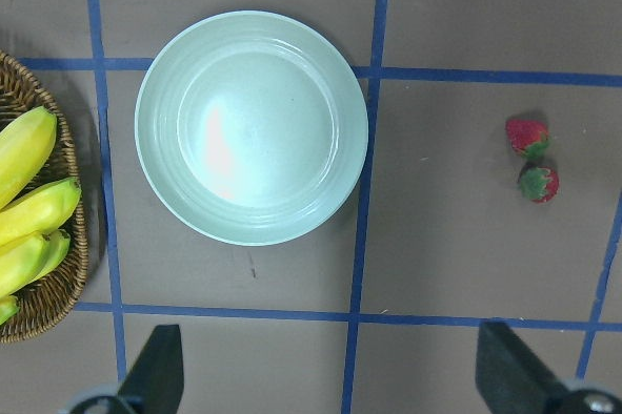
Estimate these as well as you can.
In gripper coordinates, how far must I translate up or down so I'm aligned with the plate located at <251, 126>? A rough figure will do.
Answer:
Shift 6cm up.
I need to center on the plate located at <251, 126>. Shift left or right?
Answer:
Left, that's it.
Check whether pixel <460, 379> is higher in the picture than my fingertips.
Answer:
No.
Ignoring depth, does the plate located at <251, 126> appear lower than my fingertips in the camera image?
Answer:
No.
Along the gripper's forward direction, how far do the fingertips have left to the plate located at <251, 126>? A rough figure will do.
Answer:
About 29cm, forward only.
